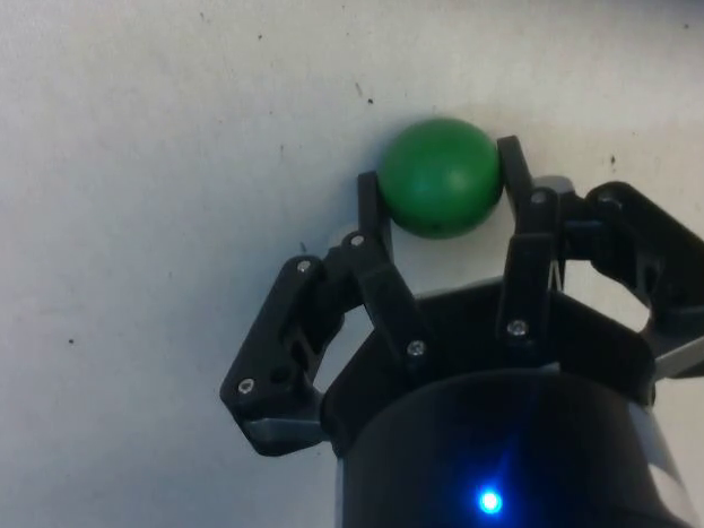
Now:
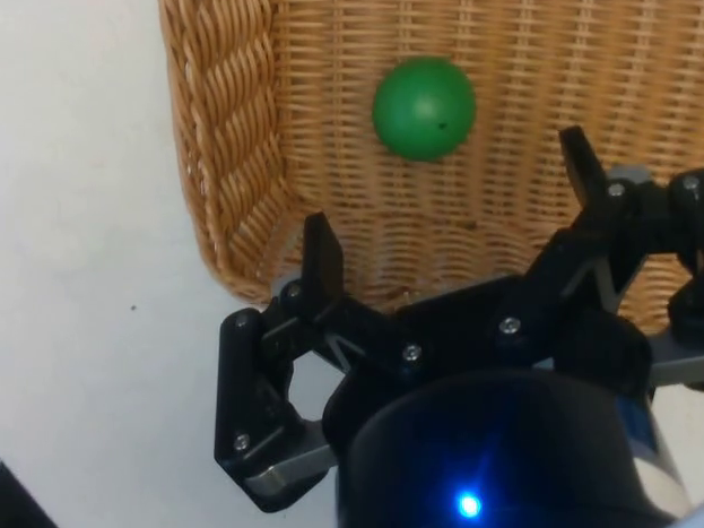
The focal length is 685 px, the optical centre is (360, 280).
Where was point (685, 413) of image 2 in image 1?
[693, 201]
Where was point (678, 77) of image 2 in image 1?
out of view
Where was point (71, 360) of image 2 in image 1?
out of view
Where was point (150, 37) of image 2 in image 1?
out of view
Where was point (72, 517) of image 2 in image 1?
out of view
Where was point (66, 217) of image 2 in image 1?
out of view
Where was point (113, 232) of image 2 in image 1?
out of view
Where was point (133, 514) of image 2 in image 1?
out of view
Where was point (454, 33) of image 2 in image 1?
out of view
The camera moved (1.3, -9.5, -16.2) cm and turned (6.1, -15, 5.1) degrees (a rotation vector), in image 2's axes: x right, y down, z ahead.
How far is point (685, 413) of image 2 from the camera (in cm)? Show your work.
Same point in image 1: (693, 201)
Lens distortion: small
Corrected for the turn = (693, 201) rotated by (-6.1, 15, -5.1) degrees = (941, 223)
Parallax in x = 941 - 685 = 256 px
Pixels from centre = 941 - 360 = 581 px
Depth = (focal length * move right - pixels from centre * move ahead) / parallax = (685 * 1.3 - 581 * (-16.2)) / 256 = (890.5 - (-9412.2)) / 256 = 10302.7 / 256 = 40.2 cm
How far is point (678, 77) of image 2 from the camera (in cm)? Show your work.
Same point in image 1: out of view, so can't triangulate
Depth ~ 29.7 cm
